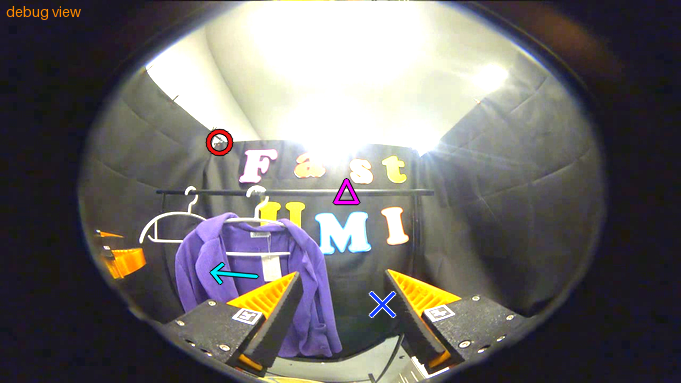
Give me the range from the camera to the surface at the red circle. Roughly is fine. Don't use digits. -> one hundred twenty-one centimetres
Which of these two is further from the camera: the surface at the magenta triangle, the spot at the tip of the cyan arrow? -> the surface at the magenta triangle
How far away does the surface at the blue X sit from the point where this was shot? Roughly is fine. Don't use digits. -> eighty-four centimetres
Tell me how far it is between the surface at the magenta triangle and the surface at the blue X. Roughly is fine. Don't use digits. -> ninety-three centimetres
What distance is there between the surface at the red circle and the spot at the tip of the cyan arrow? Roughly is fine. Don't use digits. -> one hundred fifty-one centimetres
